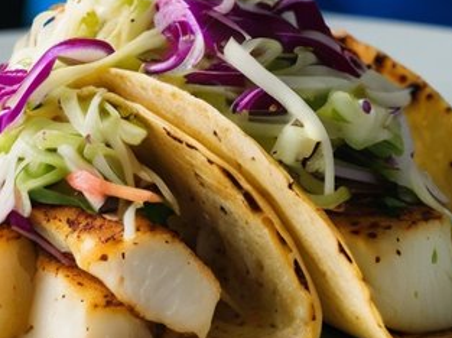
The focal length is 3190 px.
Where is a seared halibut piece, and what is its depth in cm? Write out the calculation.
Location: (137, 266)
Opposite edges: (36, 207), (213, 311)
Span in the image = sqrt((213 - 36)^2 + (311 - 207)^2) = 205 px
True span: about 5.2 cm
Depth = focal length * true span / span in the image = 3190 * 5.2 / 205 = 80.9 cm
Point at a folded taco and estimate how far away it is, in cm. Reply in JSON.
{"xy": [305, 124], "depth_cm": 84.6}
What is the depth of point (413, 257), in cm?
81.9
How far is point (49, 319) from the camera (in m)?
0.817
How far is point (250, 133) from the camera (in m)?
0.858
